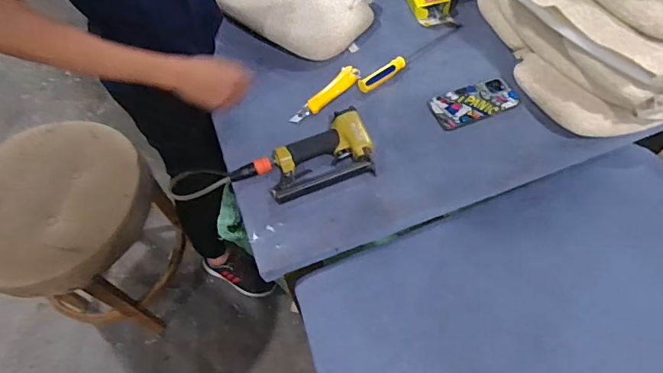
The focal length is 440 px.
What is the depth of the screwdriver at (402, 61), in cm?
92.5
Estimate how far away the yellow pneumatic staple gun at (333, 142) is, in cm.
80.5
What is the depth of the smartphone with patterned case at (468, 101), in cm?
85.7
